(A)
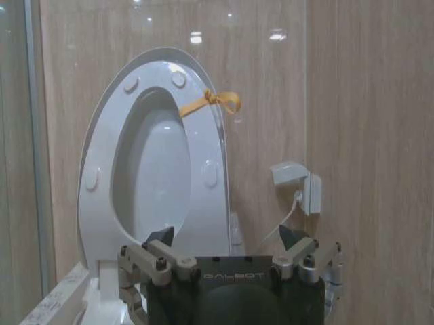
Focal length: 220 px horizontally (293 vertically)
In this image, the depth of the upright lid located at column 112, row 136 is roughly 51 cm.
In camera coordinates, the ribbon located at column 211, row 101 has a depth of 49 cm.
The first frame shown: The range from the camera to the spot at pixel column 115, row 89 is 54 cm.
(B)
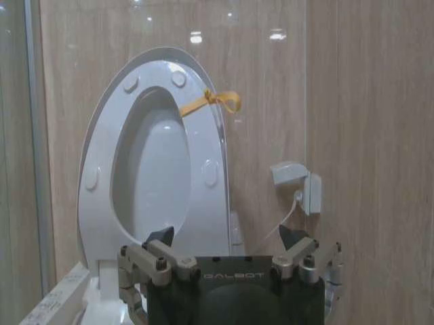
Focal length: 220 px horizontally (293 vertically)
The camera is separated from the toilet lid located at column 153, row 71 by 54 cm.
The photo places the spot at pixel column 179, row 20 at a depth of 83 cm.
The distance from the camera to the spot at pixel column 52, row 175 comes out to 89 cm.
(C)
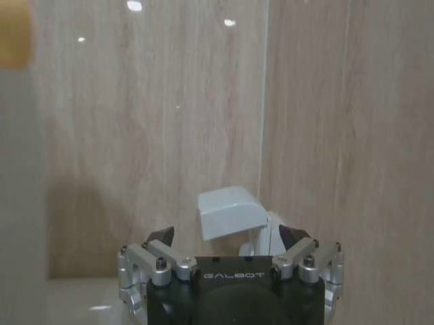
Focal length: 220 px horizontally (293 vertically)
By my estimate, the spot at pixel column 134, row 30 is 48 cm from the camera.
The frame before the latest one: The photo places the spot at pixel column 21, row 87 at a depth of 82 cm.
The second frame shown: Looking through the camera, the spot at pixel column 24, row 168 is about 83 cm away.
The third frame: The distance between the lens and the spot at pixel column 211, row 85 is 51 cm.
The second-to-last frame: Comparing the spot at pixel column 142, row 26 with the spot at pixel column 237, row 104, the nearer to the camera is the spot at pixel column 237, row 104.
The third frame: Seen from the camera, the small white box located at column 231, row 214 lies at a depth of 37 cm.
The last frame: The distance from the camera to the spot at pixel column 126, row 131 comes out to 50 cm.
